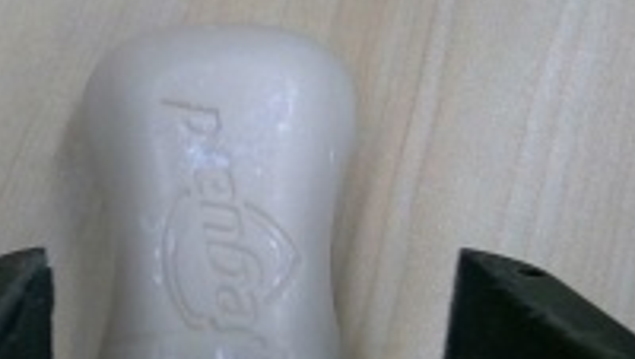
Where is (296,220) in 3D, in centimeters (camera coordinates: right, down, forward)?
(-0.4, 0.7, 12.0)

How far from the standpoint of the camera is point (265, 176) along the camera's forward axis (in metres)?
0.119

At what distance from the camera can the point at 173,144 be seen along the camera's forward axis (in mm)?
118

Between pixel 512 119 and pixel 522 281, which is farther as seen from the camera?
pixel 512 119

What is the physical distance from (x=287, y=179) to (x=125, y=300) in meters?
0.035

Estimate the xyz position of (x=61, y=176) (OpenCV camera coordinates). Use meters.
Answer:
(-0.055, -0.001, 0.142)

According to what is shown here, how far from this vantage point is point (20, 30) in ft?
0.488

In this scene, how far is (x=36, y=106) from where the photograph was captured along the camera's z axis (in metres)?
0.145

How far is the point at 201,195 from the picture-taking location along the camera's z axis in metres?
0.116

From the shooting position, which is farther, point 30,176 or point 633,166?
point 633,166

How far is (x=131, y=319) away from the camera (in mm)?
110

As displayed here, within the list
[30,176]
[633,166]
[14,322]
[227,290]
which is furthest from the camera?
[633,166]

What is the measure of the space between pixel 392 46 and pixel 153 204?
7.1 cm

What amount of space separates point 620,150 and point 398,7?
0.056 meters

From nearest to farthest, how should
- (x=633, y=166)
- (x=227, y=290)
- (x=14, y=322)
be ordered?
(x=14, y=322)
(x=227, y=290)
(x=633, y=166)

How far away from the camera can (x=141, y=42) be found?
127 mm

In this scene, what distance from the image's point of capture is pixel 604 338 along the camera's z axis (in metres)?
0.080

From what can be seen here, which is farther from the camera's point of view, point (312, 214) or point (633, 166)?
point (633, 166)

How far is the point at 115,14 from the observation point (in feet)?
0.502

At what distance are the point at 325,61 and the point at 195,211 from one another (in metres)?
0.037

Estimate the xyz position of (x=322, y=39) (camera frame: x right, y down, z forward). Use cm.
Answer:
(0.0, -3.0, 15.8)

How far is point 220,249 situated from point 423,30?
0.250 ft
